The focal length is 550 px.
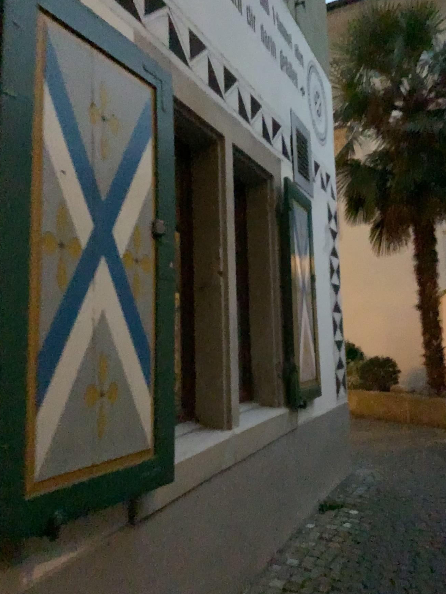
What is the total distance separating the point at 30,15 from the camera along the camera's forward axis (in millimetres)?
1453

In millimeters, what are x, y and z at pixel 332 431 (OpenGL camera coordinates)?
(910, -1123, -4597)

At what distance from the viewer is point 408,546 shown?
10.6ft

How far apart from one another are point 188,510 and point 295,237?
227 centimetres

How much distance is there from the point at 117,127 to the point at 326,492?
3.27 meters

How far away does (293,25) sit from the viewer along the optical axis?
4559 millimetres

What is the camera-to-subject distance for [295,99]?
429 cm

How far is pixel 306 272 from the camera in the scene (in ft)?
13.4

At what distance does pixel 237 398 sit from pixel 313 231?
174cm

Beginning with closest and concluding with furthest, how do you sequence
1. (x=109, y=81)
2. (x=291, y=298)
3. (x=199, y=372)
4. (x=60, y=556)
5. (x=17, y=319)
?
(x=17, y=319)
(x=60, y=556)
(x=109, y=81)
(x=199, y=372)
(x=291, y=298)

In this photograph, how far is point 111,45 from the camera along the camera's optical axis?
178 cm

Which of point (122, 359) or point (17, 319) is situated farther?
point (122, 359)

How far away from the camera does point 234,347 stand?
2.85m

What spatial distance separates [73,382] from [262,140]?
7.90 feet

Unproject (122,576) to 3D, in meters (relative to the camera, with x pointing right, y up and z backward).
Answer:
(-0.33, -0.93, -1.85)

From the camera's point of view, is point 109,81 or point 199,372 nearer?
point 109,81

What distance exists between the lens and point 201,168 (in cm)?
290

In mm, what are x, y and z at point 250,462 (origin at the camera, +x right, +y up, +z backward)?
(143, -871, -2913)

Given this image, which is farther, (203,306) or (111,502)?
(203,306)

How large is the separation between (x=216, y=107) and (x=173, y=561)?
6.99 feet

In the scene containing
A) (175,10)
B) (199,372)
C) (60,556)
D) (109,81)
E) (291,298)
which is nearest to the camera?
(60,556)

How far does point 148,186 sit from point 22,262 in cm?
65

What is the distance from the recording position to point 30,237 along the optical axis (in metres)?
1.43
